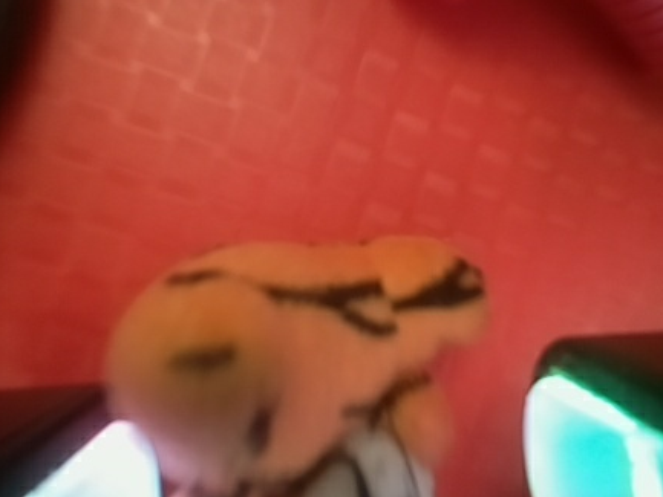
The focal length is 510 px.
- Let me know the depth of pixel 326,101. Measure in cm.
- about 8.3 cm
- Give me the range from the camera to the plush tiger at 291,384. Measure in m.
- about 0.054 m
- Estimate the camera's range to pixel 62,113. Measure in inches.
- about 3.0 in
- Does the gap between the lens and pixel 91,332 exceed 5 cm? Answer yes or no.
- yes
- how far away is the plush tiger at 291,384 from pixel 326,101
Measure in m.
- about 0.048 m
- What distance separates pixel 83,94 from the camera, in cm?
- about 7.7 cm
